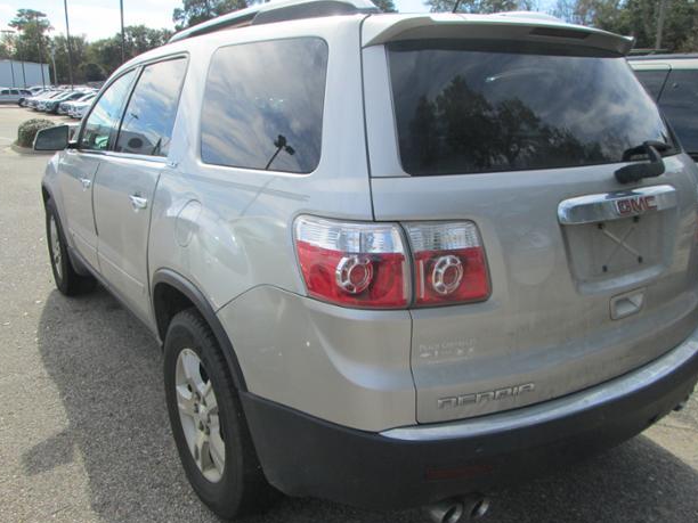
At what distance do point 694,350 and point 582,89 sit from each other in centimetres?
107

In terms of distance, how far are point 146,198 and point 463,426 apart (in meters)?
1.82

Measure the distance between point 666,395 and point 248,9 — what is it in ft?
7.98

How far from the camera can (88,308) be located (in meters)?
4.87

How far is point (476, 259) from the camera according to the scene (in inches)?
67.1

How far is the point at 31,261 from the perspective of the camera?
6253mm

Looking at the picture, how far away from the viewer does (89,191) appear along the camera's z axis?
3.68 meters

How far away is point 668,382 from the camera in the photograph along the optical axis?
208 cm

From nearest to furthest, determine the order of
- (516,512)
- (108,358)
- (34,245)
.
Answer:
(516,512) < (108,358) < (34,245)

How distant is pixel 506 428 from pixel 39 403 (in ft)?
9.00

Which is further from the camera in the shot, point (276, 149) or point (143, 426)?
point (143, 426)

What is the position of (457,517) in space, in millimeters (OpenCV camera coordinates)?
(336, 793, 1835)

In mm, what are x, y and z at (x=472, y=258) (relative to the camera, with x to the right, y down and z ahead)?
(354, -10, 1702)

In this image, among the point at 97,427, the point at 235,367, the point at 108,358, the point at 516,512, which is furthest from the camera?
the point at 108,358

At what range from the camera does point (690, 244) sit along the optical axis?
2.31 metres

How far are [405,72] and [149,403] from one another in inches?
96.2

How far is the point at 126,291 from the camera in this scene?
329cm

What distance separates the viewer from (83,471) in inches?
108

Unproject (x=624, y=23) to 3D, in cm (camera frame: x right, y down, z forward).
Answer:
(1976, -1710, 4285)

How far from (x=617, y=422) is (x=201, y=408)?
1.55 meters

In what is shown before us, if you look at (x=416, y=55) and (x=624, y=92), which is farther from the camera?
(x=624, y=92)

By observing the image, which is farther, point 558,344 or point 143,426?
point 143,426

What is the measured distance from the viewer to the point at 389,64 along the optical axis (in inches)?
70.9
